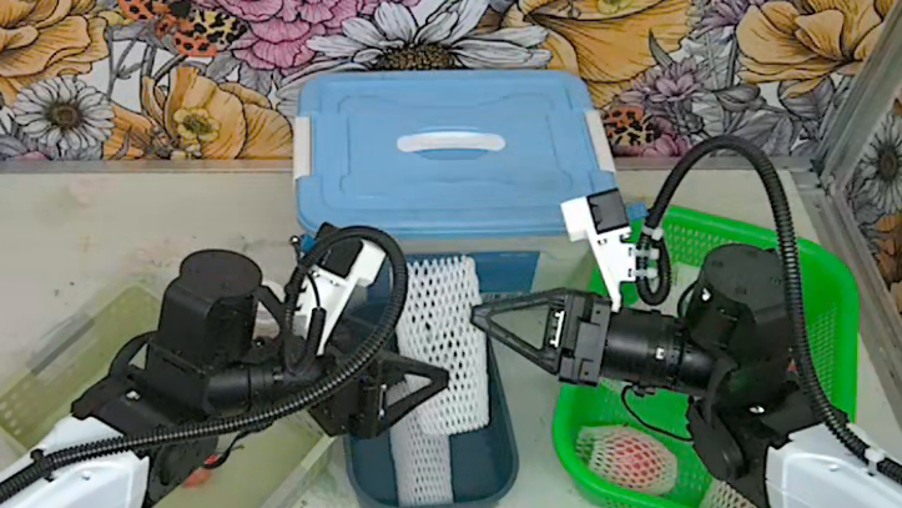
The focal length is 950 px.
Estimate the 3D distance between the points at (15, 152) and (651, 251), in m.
0.88
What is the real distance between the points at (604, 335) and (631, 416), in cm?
9.1
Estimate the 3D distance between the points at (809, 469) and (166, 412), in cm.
40.9
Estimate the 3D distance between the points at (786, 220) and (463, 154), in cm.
46.5
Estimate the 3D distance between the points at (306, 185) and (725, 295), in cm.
46.3
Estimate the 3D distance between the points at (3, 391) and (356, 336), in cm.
38.5
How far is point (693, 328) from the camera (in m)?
0.67
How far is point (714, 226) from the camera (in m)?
1.06
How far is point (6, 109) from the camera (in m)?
1.22
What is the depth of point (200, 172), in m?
1.27
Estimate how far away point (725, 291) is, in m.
0.63
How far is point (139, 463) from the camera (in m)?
0.58
